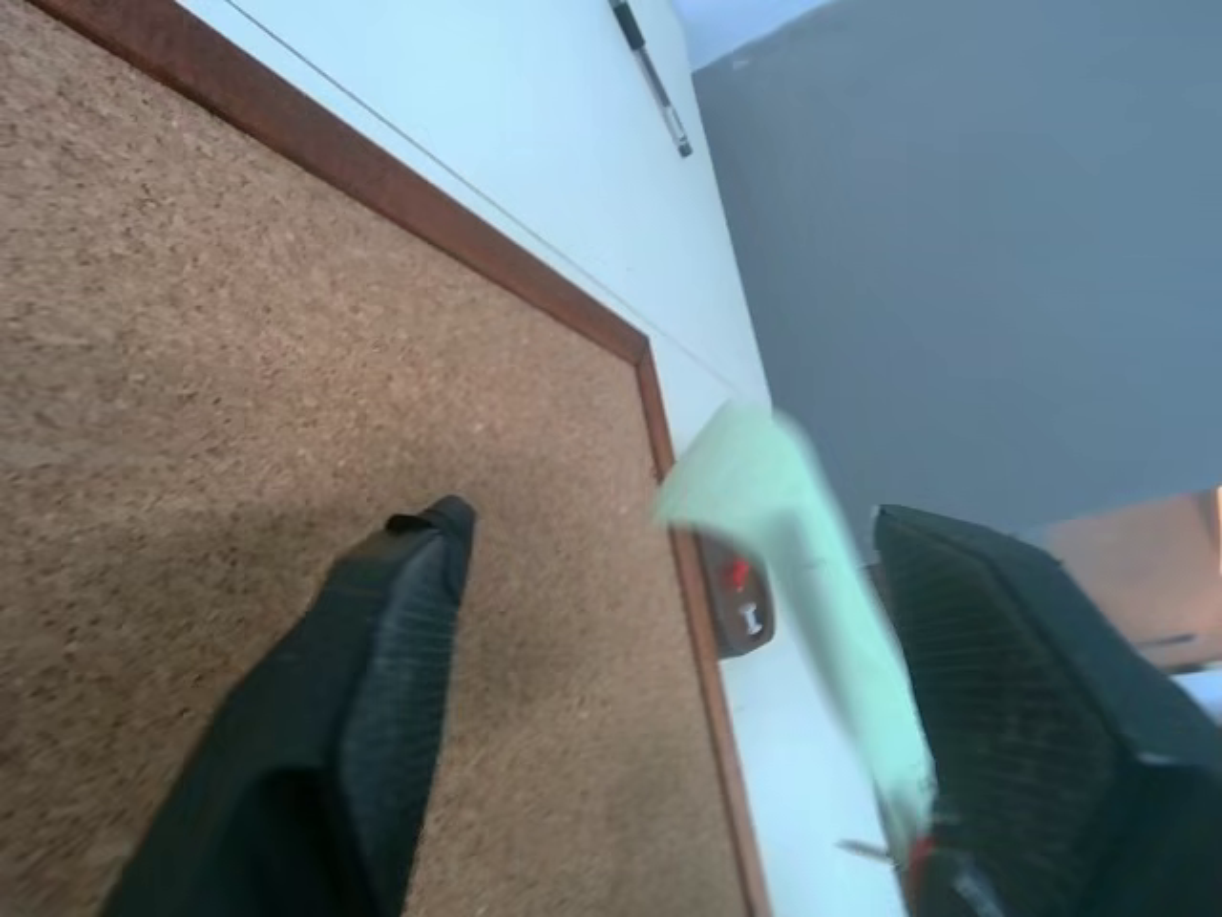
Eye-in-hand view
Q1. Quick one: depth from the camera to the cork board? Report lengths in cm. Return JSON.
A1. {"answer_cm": 12.0}

